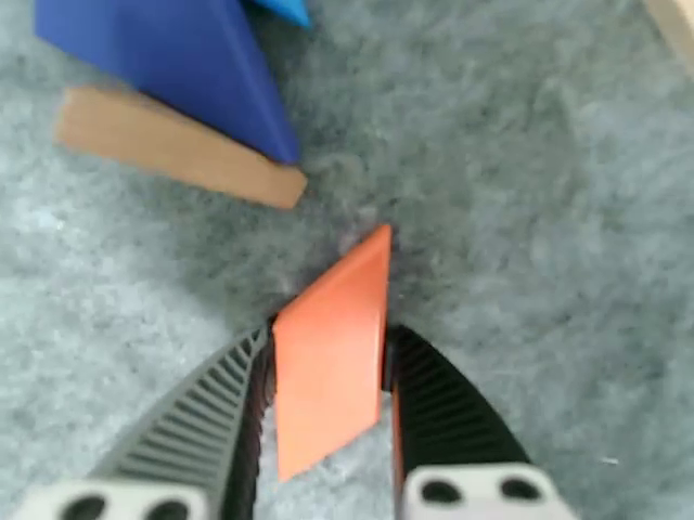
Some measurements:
depth to the surface at (25, 96) (meters): 0.096
straight-line distance the surface at (393, 28) to the surface at (25, 96) (meters): 0.072
distance between the carpet at (543, 216) and the surface at (390, 204) (meters): 0.034
